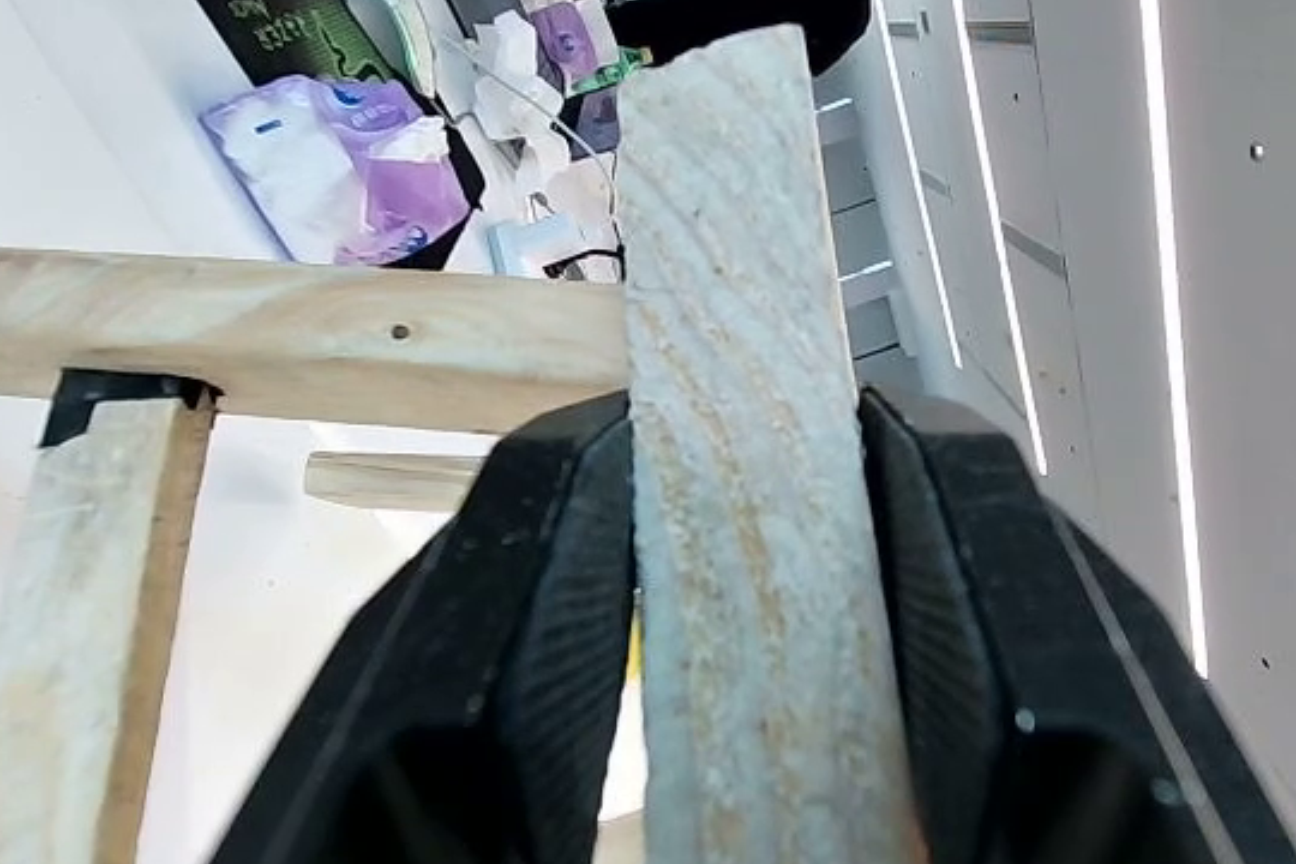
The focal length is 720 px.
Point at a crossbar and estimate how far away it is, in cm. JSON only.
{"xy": [301, 344], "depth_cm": 11.6}
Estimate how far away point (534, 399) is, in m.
0.111
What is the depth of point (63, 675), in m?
0.106
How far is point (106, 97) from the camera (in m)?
0.292
